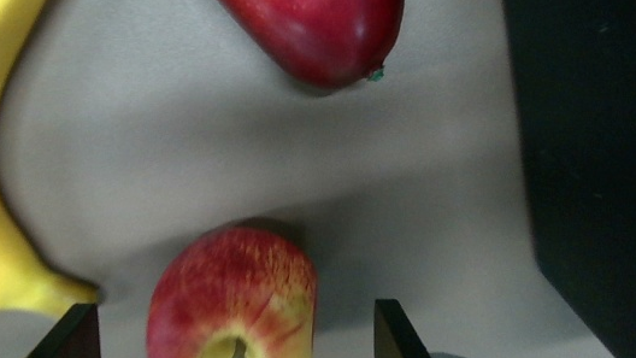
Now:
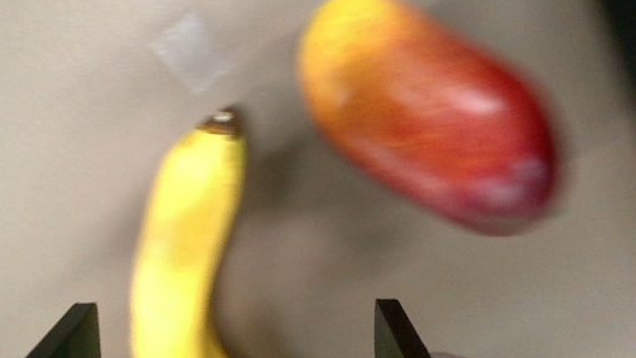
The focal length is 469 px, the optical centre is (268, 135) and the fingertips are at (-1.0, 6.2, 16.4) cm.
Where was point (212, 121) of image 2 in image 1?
out of view
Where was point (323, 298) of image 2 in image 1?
[130, 150]
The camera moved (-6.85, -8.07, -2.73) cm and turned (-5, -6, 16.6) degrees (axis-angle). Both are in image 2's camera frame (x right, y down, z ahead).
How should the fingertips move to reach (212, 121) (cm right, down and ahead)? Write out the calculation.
In image 1: out of view, so can't triangulate
Estimated depth ~ 19.6 cm
Right of the camera = (x - centre x) * depth / focal length = (212 - 268) * 19.6 / 469 = -2.3 cm
Down from the camera = (y - centre y) * depth / focal length = (121 - 135) * 19.6 / 469 = -0.6 cm
From the fingertips = (right, down, depth) - fingertips = (-2.3, -0.6, 19.6) - (-1.0, 6.2, 16.4) = (-1.3, -6.8, 3.2) cm
If I closed now, would that point be between the fingertips? no
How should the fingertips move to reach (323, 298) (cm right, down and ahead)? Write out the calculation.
In image 1: (130, 150)
Lens distortion: small
Without the rotation = (130, 150) rotated by (5, 6, -16.6) degrees = (185, 141)
Parallax in y = 141 - 298 = -157 px
Pixels from centre = 141 - 135 = 6 px
Depth = (focal length * move down - pixels from centre * move ahead) / parallax = (469 * (-8.07) - 6 * (-2.73)) / (-157) = (-3784.83 - (-16.38)) / (-157) = -3768.45 / (-157) = 24.0 cm
Right of the camera = (x - centre x) * depth / focal length = (323 - 268) * 24.0 / 469 = 2.8 cm
Down from the camera = (y - centre y) * depth / focal length = (298 - 135) * 24.0 / 469 = 8.3 cm
From the fingertips = (right, down, depth) - fingertips = (2.8, 8.3, 24.0) - (-1.0, 6.2, 16.4) = (3.8, 2.1, 7.6) cm
If I closed now, would that point be between the fingertips? no
